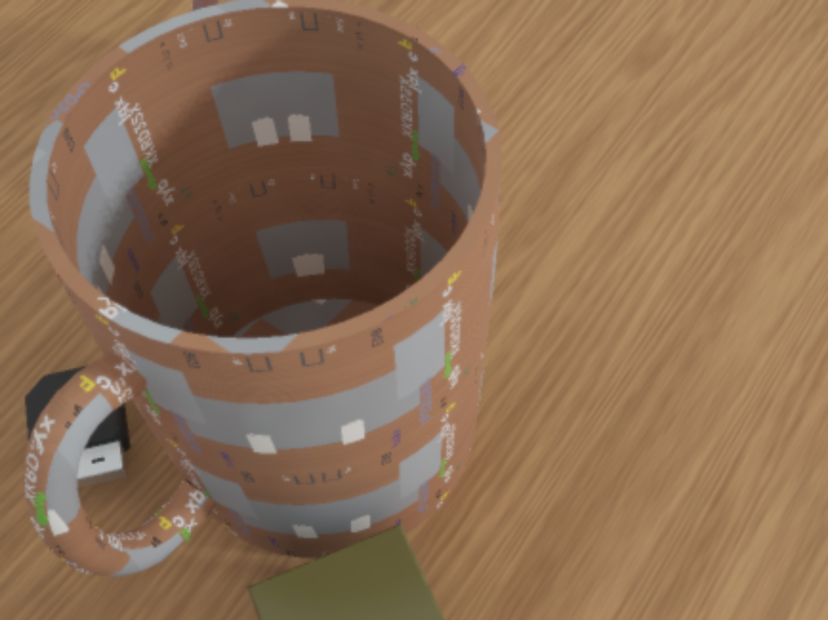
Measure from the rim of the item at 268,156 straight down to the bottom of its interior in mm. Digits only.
105
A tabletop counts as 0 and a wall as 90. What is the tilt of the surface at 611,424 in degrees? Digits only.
0
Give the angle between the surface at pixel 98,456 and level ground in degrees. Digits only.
1
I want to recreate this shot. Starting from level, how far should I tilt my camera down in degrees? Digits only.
55
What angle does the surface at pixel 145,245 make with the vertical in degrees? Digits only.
3
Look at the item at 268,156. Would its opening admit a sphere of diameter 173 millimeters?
no
